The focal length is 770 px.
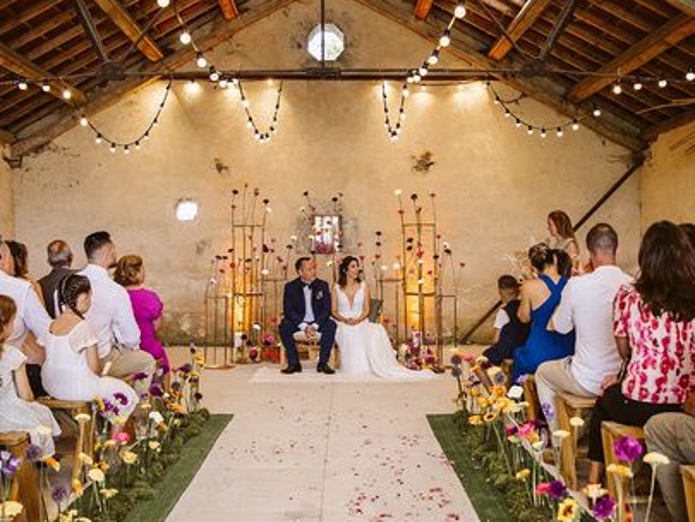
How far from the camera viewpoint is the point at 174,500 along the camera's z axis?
3.98 metres

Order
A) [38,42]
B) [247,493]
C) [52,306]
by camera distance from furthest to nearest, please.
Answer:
[38,42]
[52,306]
[247,493]

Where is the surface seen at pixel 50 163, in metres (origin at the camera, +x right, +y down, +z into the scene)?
(-4.41, -1.44, 11.41)

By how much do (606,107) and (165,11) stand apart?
631 centimetres

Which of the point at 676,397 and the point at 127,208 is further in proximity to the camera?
the point at 127,208

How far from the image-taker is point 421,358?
863 centimetres

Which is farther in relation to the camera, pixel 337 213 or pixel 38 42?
pixel 337 213

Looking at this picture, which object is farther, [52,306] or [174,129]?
[174,129]

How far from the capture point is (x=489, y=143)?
37.9ft

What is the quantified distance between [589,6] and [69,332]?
7.16 m

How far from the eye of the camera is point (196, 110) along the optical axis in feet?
37.7

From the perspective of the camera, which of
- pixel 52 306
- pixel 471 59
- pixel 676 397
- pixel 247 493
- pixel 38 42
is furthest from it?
pixel 471 59

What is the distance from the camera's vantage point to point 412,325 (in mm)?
11298

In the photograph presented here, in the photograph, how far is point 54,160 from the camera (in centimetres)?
1141

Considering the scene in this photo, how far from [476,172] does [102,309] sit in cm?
735

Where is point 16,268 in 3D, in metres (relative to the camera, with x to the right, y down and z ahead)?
(-2.37, 0.05, 5.48)

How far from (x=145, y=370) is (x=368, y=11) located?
7774 mm

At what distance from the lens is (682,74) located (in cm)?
924

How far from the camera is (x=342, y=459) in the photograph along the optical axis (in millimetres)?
4767

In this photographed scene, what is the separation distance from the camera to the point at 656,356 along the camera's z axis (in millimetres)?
3416

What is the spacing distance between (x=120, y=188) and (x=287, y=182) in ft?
8.12

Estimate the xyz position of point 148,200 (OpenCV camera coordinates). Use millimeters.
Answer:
(-2957, -905, 11428)

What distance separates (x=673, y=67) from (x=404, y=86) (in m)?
3.78
